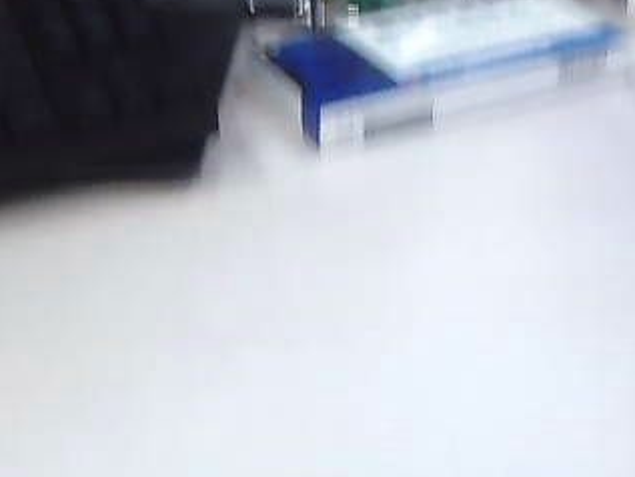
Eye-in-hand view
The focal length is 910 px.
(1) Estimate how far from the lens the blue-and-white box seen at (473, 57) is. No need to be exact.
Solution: That's 48 cm.
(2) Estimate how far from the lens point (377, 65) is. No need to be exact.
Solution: That's 47 cm.
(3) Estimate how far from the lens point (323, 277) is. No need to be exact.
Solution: That's 36 cm.
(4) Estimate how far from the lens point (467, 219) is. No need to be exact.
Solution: That's 40 cm.
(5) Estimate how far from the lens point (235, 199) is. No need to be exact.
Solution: That's 41 cm.
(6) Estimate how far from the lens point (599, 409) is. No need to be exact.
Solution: That's 30 cm.
